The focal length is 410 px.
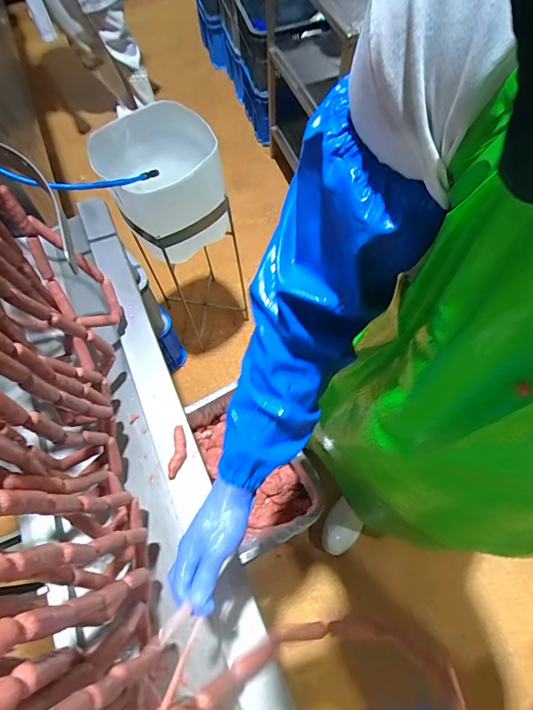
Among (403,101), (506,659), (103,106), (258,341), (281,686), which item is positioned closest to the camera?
(403,101)

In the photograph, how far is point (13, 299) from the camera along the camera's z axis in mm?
569

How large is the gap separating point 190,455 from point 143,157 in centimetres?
80.4

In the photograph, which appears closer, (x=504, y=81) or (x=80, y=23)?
(x=504, y=81)

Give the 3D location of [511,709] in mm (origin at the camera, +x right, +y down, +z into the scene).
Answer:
(634, 919, 1052)

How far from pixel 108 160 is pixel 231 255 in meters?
0.804

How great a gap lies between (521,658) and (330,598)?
53.4 centimetres

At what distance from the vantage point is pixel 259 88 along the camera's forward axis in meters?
1.821

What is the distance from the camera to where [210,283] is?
5.503 ft

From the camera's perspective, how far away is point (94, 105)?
233.2cm

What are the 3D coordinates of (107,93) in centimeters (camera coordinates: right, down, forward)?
(-86.8, -142.9, 221.5)

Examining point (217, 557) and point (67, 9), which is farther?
point (67, 9)

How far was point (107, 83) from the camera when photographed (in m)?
2.090

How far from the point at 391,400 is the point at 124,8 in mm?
2371

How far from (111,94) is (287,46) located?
1104 millimetres

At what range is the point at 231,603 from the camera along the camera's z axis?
0.654 meters

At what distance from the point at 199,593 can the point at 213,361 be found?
116.4 cm

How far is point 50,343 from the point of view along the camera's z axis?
0.927 meters

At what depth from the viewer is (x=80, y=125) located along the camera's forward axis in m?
2.267

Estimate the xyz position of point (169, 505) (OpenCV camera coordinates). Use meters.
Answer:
(-0.176, 0.273, 0.733)

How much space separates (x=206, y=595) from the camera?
16.69 inches

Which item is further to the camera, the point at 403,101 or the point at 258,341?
the point at 258,341

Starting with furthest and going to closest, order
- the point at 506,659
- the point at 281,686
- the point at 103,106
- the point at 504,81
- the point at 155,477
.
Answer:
the point at 103,106 > the point at 506,659 > the point at 155,477 > the point at 281,686 > the point at 504,81
